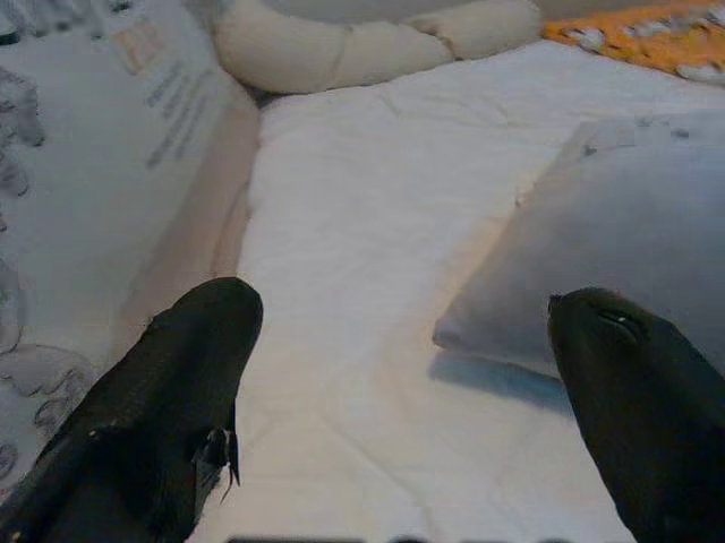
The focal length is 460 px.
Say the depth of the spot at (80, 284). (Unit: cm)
30.0
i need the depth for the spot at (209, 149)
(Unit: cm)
61.3
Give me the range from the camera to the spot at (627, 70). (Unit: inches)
32.1
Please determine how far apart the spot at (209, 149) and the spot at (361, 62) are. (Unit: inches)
18.5
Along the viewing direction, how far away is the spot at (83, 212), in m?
0.325
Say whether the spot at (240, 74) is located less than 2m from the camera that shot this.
yes
